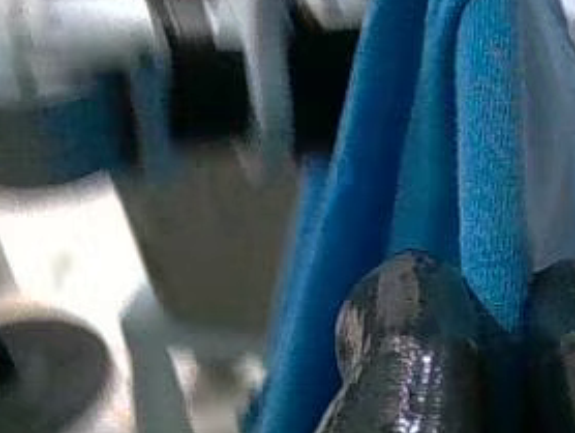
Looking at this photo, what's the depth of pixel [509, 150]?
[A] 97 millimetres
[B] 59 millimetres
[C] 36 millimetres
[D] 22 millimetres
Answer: [A]
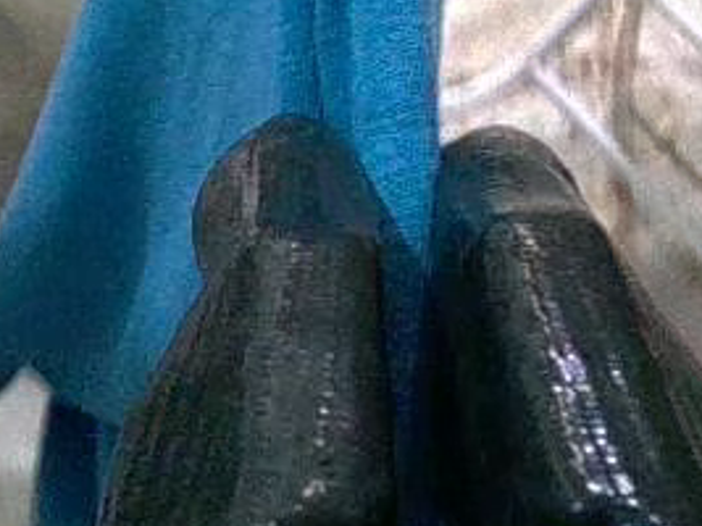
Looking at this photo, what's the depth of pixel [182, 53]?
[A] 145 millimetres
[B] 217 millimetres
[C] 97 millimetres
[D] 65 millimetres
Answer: [A]
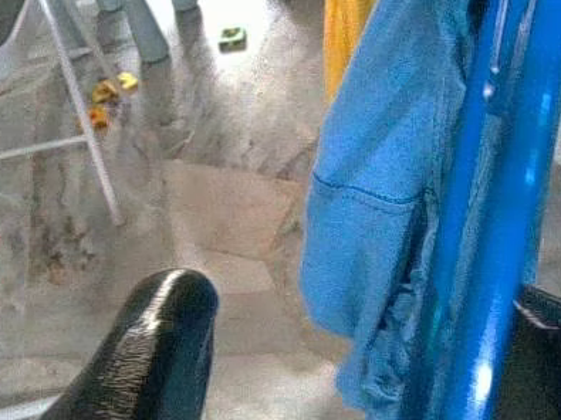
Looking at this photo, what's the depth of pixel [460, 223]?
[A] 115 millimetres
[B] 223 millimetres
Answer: [A]
